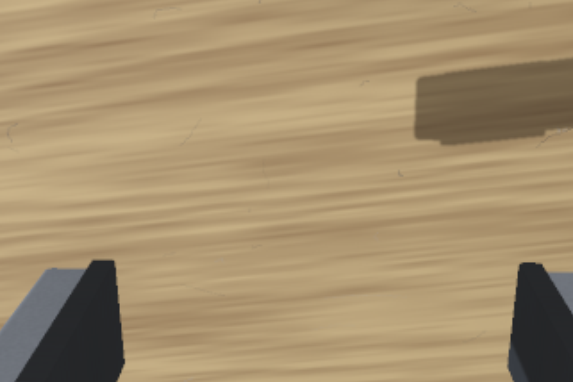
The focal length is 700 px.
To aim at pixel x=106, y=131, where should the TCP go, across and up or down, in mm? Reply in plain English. You point straight at pixel x=106, y=131 after moving 75 mm left and 2 mm up.
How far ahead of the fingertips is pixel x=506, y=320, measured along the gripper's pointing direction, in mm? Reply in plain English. In the pointing direction, the distance still to close between the jaws and pixel x=506, y=320 is 108 mm.
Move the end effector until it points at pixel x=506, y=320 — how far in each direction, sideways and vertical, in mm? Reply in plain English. To point right at pixel x=506, y=320, I need to shift 72 mm right and 72 mm down.
